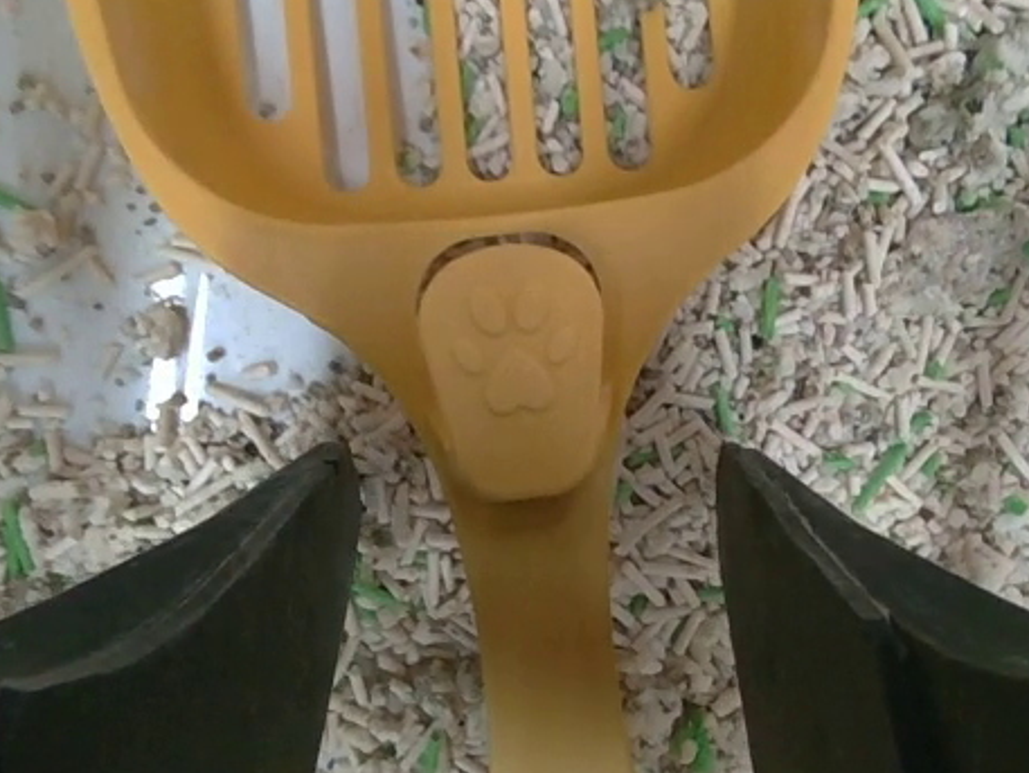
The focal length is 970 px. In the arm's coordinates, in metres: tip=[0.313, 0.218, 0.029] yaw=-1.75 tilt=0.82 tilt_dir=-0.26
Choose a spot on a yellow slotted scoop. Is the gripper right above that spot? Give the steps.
Yellow slotted scoop: pixel (503, 285)
Where the gripper would land: (498, 474)
Gap right in the image ≈ -0.001 m
Gap up in the image ≈ 0.028 m
Image right, in the arm's axes = (cos(yaw), sin(yaw)) = (cos(-1.75), sin(-1.75)) = (-0.178, -0.984)
Image up, in the arm's axes = (-sin(yaw), cos(yaw)) = (0.984, -0.178)
Move = gap right × image right + gap up × image up = -0.001 × (-0.178, -0.984) + 0.028 × (0.984, -0.178) = (0.028, -0.004) m
Goal = tip + move = (0.313, 0.218) + (0.028, -0.004) = (0.341, 0.214) m
Distance to move = √(0.028² + (-0.004)²) = 0.028 m
Lined up (within 0.02 m)? 0.028 ≥ 0.02, so no
